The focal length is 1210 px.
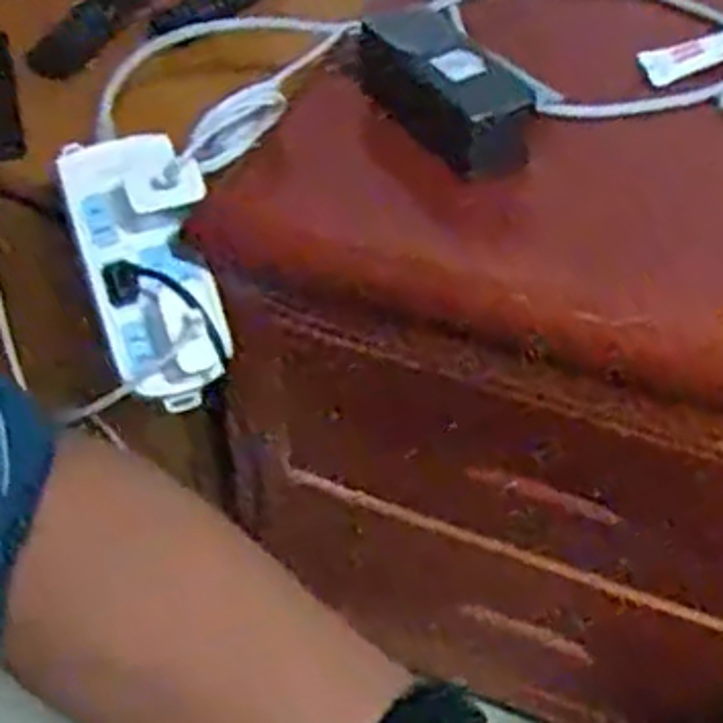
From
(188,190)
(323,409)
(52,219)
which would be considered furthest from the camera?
(52,219)

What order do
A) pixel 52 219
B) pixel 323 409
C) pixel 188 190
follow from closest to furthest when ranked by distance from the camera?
1. pixel 188 190
2. pixel 323 409
3. pixel 52 219

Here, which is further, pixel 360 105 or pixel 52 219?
pixel 52 219

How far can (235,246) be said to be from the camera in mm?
762

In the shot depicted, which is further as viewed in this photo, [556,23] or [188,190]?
[556,23]

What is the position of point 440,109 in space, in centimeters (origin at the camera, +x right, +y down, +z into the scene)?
(4.9, -15.8, 75.3)

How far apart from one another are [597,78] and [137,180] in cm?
36.5

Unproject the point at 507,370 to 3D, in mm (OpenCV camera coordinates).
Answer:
(96, 6, 797)

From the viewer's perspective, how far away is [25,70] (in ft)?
3.068

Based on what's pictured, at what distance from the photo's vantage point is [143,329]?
0.757 m

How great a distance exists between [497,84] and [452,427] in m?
0.233

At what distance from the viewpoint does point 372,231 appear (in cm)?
75.3

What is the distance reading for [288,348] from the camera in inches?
31.88

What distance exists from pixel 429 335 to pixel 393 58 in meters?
0.182

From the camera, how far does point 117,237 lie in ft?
2.494

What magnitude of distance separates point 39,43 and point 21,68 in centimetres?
2.4

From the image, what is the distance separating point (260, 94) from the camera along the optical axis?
73.8 centimetres

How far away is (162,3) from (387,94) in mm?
279

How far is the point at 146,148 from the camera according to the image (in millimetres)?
740

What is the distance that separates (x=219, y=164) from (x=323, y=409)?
0.183m

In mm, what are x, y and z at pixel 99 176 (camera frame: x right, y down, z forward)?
(-161, -113, 739)

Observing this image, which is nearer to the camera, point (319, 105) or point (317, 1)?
point (319, 105)

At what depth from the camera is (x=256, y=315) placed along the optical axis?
0.800 metres
